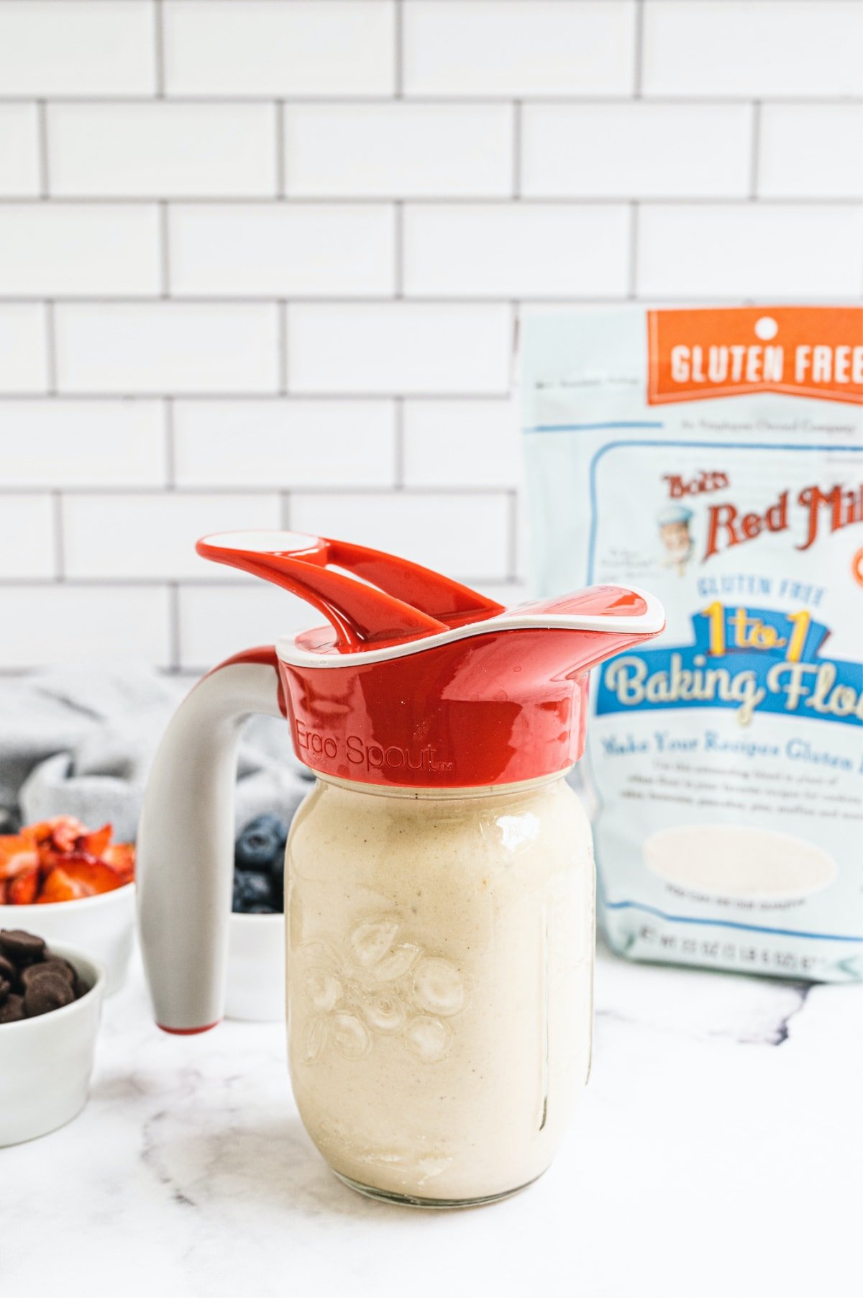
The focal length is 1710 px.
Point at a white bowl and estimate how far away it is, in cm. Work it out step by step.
Pixel: (256, 968)
Edges: (254, 1020), (256, 915)
Span in pixels = sqrt((256 - 254)^2 + (1020 - 915)^2) = 105 px
True span: about 3.6 cm
Distance from the camera = focal length * true span / span in pixels = 1710 * 3.6 / 105 = 58.6 cm
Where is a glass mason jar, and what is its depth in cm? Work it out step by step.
Pixel: (438, 981)
Edges: (434, 1204), (441, 791)
Span in pixels = sqrt((441 - 434)^2 + (1204 - 791)^2) = 413 px
True span: about 11.0 cm
Distance from the camera = focal length * true span / span in pixels = 1710 * 11.0 / 413 = 45.5 cm
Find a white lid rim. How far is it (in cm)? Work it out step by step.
Pixel: (482, 629)
Edges: (279, 660), (661, 613)
Span in pixels = sqrt((661 - 279)^2 + (660 - 613)^2) = 385 px
True span: about 9.5 cm
Distance from the camera = focal length * true span / span in pixels = 1710 * 9.5 / 385 = 42.2 cm
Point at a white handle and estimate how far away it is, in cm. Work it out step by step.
Pixel: (196, 841)
Edges: (167, 1031), (225, 662)
Span in pixels = sqrt((225 - 167)^2 + (1031 - 662)^2) = 374 px
True span: about 11.0 cm
Distance from the camera = focal length * true span / span in pixels = 1710 * 11.0 / 374 = 50.3 cm
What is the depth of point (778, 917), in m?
0.625
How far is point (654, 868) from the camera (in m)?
0.639
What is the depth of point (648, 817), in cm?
63.9
